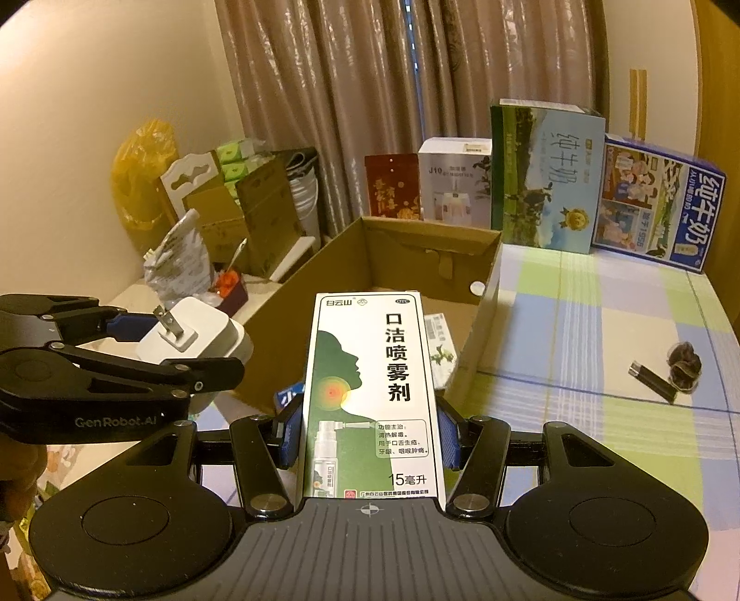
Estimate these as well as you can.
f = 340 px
depth of the small dark stick at (652,382): 13.0 inches
the spot at pixel (114,172) distance from viewpoint: 43.0 inches
distance camera to the green-and-white spray carton at (373,398): 5.0 inches
range to the spot at pixel (247,385): 13.9 inches
distance camera to the spot at pixel (533,154): 19.4 inches
line length the green-and-white spray carton at (373,398) to the small dark stick at (652,382): 16.5 inches
distance from camera to the spot at pixel (132,90): 42.1 inches
